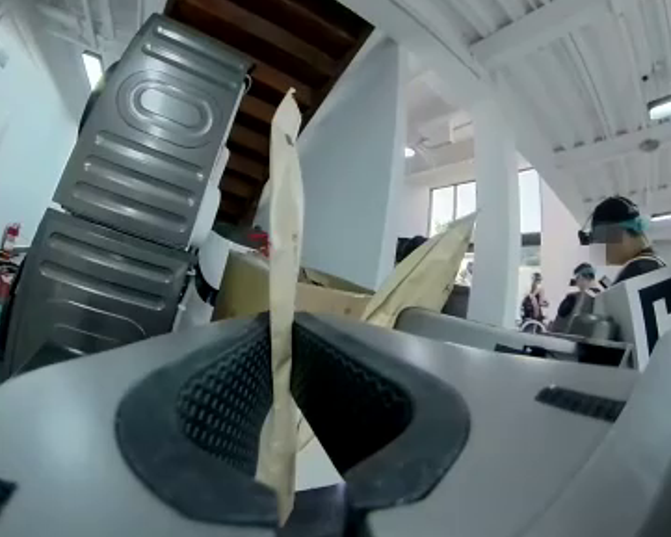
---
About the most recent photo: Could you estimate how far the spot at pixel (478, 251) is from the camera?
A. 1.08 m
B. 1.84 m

B. 1.84 m

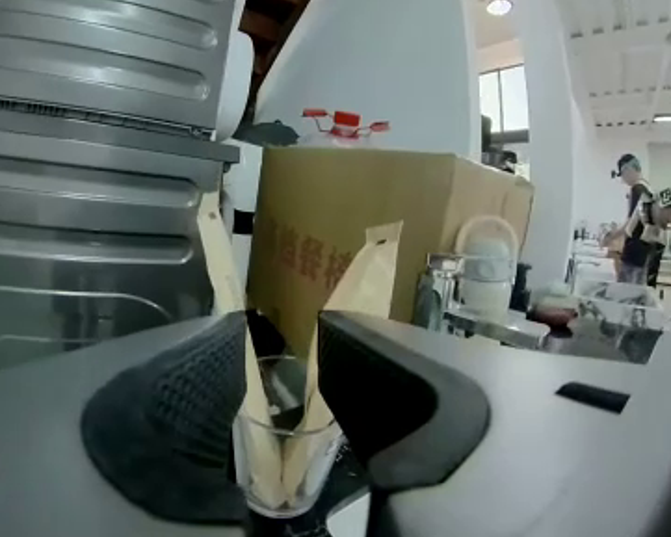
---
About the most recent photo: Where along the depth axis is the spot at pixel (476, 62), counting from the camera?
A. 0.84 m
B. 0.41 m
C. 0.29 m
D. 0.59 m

A. 0.84 m

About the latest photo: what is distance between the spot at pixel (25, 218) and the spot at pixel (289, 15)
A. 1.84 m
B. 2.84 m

A. 1.84 m

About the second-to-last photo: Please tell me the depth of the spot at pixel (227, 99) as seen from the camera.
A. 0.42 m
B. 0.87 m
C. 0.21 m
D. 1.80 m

B. 0.87 m

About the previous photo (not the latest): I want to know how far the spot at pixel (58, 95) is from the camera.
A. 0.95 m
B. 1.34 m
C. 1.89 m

C. 1.89 m

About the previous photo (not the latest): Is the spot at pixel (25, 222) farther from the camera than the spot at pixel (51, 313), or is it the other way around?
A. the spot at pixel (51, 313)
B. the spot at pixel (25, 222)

B. the spot at pixel (25, 222)

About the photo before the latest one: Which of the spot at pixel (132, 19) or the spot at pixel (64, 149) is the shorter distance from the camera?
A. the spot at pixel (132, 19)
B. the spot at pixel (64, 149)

A. the spot at pixel (132, 19)

